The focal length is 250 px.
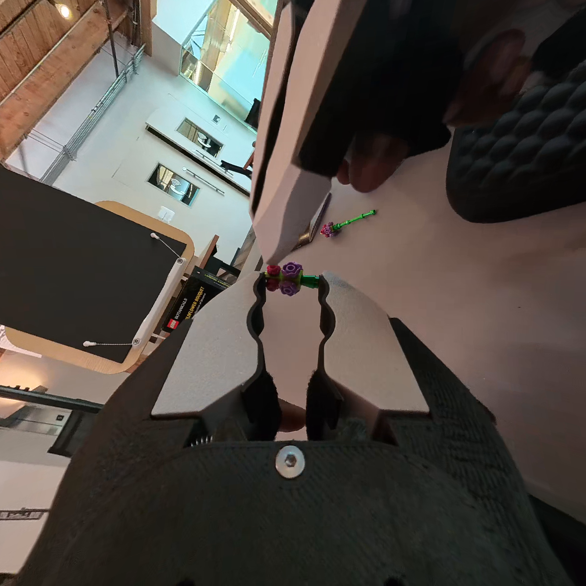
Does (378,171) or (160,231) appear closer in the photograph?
(378,171)

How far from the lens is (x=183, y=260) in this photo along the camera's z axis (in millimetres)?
555

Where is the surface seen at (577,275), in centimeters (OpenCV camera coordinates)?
(13.4, -0.8, 11.6)

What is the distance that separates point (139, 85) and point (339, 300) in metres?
6.29

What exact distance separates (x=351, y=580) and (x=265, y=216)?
97 millimetres

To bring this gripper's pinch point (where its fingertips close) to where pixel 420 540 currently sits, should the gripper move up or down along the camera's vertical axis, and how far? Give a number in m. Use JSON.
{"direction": "down", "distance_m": 0.050}

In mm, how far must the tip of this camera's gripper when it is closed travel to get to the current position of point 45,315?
584

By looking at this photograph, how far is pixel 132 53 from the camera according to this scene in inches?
170.04

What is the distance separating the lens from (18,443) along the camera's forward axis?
356.8 centimetres

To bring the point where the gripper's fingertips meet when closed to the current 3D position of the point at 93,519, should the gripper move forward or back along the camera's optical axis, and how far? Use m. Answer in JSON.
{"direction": "back", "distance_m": 0.099}

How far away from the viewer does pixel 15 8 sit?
8.789 feet

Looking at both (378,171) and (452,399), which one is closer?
(452,399)

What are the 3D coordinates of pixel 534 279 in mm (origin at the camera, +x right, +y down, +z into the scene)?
(127, -7, 129)

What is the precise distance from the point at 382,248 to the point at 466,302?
0.345ft

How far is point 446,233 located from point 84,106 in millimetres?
5755

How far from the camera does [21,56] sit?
9.856ft

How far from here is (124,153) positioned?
164.48 inches

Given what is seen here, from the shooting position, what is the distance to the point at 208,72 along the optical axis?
4.65m

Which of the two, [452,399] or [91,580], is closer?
[91,580]

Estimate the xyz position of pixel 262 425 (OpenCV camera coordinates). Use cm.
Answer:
(-2.4, 10.4, 19.3)

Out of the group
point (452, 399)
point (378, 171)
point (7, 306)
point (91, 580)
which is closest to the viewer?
point (91, 580)

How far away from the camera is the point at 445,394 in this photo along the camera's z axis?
66 millimetres

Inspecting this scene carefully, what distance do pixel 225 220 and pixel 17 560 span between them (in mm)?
5445

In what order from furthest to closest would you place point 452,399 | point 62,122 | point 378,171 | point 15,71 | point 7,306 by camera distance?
point 62,122, point 15,71, point 7,306, point 378,171, point 452,399

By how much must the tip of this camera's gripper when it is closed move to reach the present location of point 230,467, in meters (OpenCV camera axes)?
(-0.012, 0.044, -0.095)

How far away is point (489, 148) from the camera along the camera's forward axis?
0.543 feet

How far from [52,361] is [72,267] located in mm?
4901
